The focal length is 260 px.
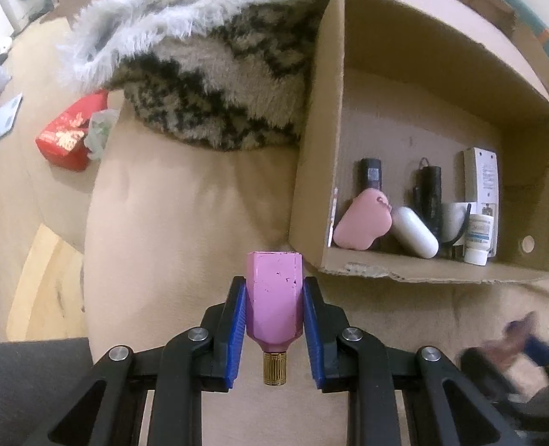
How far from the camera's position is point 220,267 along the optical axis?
7.77 inches

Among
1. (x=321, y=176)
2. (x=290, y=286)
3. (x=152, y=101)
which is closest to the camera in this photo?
(x=290, y=286)

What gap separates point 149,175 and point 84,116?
2.382 ft

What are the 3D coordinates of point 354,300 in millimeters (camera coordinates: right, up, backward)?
(65, -64, -203)

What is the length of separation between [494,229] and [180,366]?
31.4 centimetres

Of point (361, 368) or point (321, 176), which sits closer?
point (361, 368)

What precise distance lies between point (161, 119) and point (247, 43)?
0.337ft

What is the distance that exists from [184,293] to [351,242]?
0.135 metres

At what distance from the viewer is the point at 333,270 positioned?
0.400ft

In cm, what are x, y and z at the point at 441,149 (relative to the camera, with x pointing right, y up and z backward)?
(17.6, 7.6, -22.9)

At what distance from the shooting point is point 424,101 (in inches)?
8.88

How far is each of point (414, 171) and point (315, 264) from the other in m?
0.167

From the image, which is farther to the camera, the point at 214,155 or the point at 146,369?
the point at 214,155

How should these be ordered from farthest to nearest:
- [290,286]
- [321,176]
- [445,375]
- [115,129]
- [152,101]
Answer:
[115,129]
[152,101]
[321,176]
[290,286]
[445,375]

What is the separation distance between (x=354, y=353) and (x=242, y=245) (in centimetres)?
14.5

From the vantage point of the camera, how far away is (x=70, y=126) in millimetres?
614

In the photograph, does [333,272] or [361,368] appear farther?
[333,272]

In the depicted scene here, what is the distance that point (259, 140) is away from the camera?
0.226m

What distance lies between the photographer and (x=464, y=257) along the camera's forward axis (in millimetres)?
203

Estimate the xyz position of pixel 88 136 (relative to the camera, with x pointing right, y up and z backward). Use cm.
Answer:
(-47.2, 21.6, -52.4)

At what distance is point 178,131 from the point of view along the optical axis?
8.46 inches

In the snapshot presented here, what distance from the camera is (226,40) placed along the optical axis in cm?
17.3

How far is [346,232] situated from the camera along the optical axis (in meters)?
0.201
